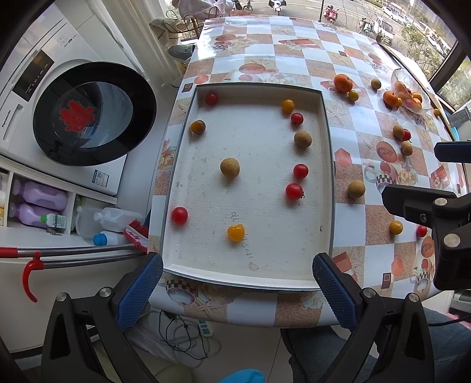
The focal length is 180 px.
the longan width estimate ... 26 mm
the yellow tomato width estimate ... 22 mm
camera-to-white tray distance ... 223 mm
